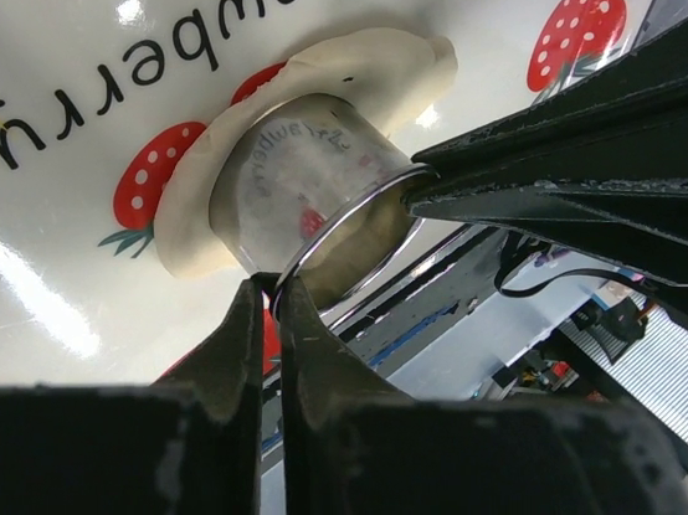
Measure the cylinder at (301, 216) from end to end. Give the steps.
Physical span: about 4.9 cm
Edges: (255, 273), (373, 128)
Span in the image = sqrt((373 - 255)^2 + (273 - 128)^2) = 187 px
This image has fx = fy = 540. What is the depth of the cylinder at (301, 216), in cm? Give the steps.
Distance from the camera = focal length * physical span / span in the image = 540 * 4.9 / 187 = 14.1 cm
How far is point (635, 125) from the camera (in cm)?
11.1
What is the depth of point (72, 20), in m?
0.10
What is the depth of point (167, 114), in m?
0.13
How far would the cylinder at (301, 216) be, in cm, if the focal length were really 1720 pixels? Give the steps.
Distance from the camera = focal length * physical span / span in the image = 1720 * 4.9 / 187 = 45.1 cm
